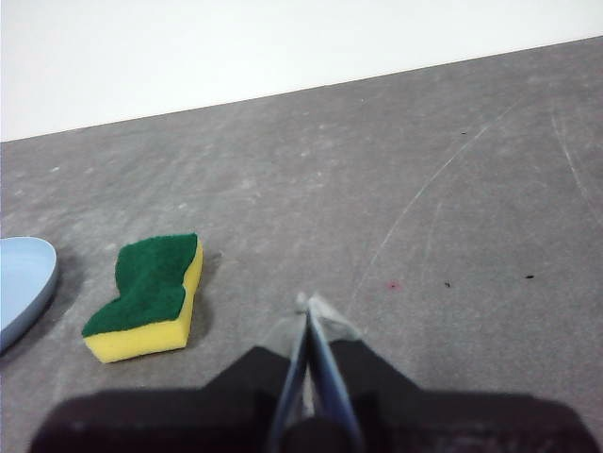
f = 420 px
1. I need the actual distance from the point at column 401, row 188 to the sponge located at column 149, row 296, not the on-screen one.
249 mm
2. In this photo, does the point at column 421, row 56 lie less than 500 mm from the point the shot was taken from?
no
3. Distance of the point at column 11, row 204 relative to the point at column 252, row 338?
486 mm
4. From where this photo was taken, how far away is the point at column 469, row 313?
272 mm
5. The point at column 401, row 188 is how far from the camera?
415 mm
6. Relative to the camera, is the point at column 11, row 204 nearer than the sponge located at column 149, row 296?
no
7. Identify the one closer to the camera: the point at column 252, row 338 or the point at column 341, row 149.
the point at column 252, row 338
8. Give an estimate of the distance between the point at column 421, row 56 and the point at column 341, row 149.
319 mm
